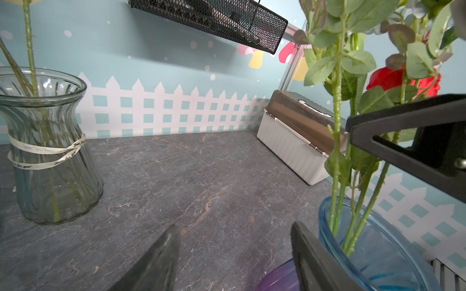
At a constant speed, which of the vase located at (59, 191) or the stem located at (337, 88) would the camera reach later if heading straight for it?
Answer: the vase
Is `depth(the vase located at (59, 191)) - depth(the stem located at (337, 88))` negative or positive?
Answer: positive
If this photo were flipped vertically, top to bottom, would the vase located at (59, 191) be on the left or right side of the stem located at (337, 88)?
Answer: left
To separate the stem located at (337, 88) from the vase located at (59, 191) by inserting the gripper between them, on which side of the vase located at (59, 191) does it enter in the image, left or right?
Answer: right
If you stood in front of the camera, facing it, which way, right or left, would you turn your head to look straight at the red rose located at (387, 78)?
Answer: left
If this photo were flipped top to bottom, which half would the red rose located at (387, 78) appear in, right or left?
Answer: right
